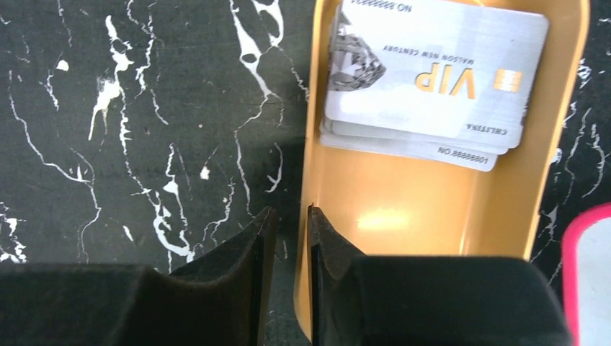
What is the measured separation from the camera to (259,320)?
0.303 feet

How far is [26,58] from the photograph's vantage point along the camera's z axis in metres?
0.159

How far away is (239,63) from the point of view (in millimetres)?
160

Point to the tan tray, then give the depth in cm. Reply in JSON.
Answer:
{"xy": [403, 216], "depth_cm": 17.1}

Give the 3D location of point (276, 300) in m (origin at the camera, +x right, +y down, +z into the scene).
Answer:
(-0.018, 0.075, 0.189)

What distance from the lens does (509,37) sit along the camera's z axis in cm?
12.7

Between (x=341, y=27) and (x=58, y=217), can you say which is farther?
(x=58, y=217)

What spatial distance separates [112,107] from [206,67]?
5.5 cm

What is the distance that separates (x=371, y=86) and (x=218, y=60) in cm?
8.0

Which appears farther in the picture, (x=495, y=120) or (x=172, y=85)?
(x=172, y=85)

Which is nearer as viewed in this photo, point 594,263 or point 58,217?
point 594,263

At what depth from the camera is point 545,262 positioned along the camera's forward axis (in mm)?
182

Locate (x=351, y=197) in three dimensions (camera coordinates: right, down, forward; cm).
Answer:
(2.4, 1.2, 16.9)

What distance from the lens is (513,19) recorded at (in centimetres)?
12.5

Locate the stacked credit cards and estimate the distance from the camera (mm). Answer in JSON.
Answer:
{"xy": [432, 79], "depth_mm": 131}

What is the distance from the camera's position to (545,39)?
0.423ft

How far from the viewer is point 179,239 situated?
181 mm

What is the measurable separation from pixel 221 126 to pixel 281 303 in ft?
0.364

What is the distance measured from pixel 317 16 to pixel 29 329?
145mm
